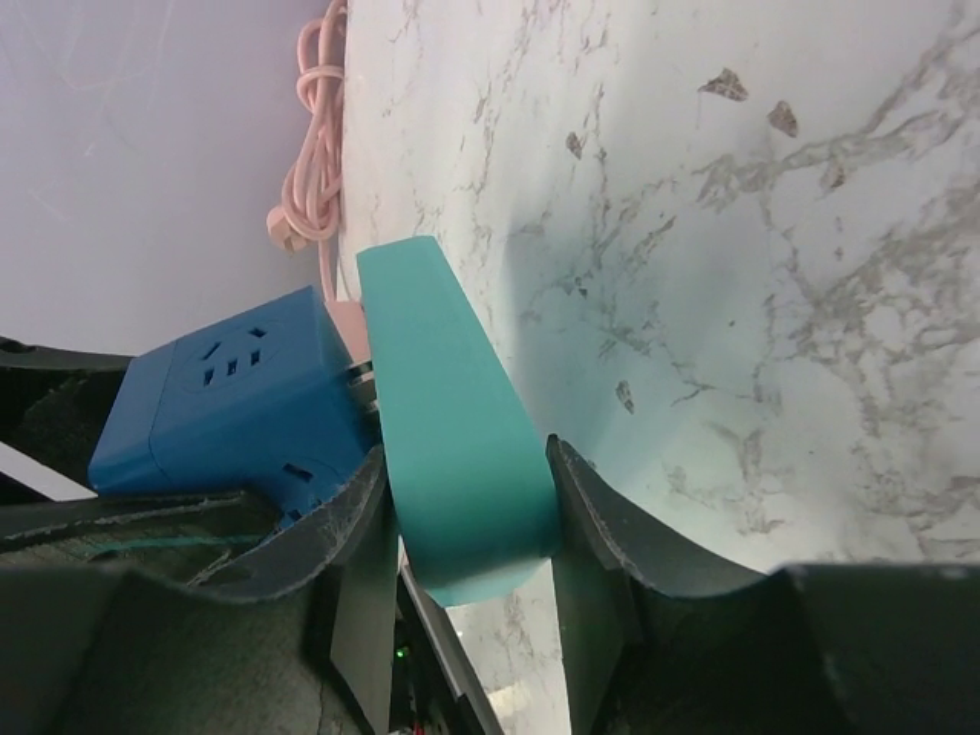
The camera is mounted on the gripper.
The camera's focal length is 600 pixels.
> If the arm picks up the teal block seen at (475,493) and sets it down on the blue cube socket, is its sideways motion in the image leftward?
yes
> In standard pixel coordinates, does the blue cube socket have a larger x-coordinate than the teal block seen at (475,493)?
no
